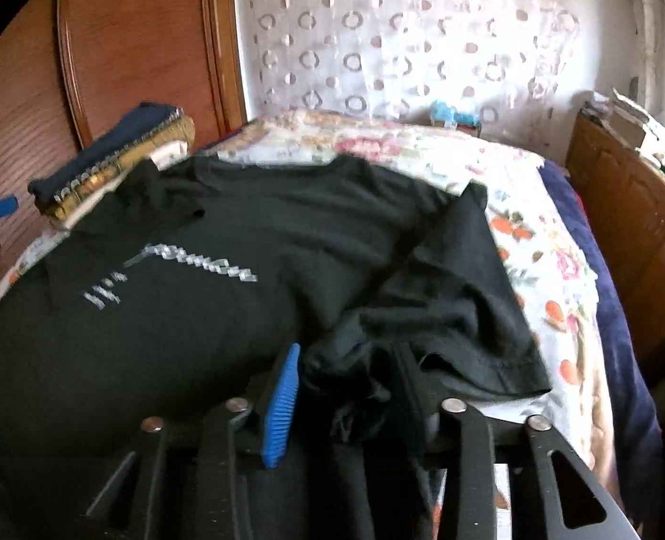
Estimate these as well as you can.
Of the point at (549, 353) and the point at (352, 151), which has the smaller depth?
the point at (549, 353)

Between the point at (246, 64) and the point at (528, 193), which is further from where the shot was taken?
the point at (246, 64)

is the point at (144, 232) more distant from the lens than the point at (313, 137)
nope

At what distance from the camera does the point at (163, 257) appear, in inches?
approximately 8.8 in

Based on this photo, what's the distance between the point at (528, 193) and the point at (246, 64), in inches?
approximately 81.9 in

